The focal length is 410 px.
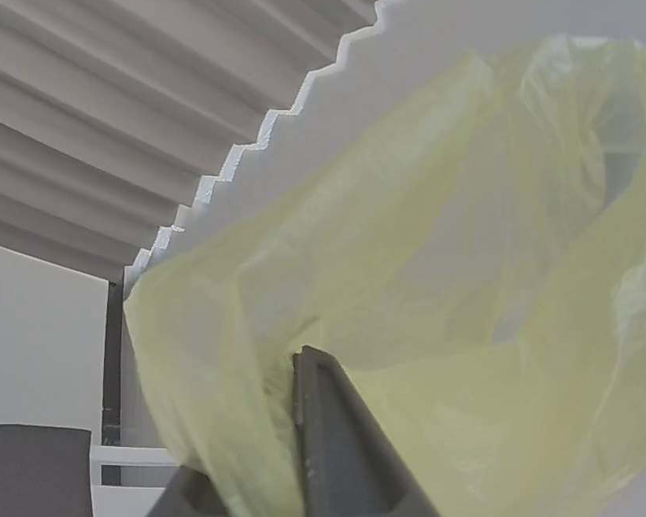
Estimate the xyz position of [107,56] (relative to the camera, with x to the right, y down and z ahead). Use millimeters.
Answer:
(-703, -625, 1095)

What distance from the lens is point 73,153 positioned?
137.3cm

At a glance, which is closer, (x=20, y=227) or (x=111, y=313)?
(x=20, y=227)

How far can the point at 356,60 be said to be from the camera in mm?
1299

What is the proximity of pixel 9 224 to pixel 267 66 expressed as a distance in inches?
57.09

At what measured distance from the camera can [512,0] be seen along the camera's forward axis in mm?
912

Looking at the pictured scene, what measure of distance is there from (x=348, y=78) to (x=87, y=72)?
943 mm

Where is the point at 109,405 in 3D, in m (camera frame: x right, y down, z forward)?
(-0.965, 0.736, 1.791)

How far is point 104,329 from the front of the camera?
6.426 feet

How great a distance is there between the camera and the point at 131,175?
1.55m

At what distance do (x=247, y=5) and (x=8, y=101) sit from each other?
0.95m

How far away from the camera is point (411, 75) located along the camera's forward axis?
110.9 centimetres

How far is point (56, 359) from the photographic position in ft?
5.55

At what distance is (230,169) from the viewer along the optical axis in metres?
1.69

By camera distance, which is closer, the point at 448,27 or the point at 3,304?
the point at 448,27

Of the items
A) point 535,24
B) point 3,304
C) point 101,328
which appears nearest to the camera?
point 535,24

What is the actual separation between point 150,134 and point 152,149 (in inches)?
3.89

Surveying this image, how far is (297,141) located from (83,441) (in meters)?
1.14

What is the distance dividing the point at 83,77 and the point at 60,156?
379 mm

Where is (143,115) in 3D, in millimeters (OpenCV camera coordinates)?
(-682, -518, 1387)

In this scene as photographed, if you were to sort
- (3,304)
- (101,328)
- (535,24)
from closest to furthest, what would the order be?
1. (535,24)
2. (3,304)
3. (101,328)

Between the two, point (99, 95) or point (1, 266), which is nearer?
point (99, 95)

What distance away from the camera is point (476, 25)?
985mm
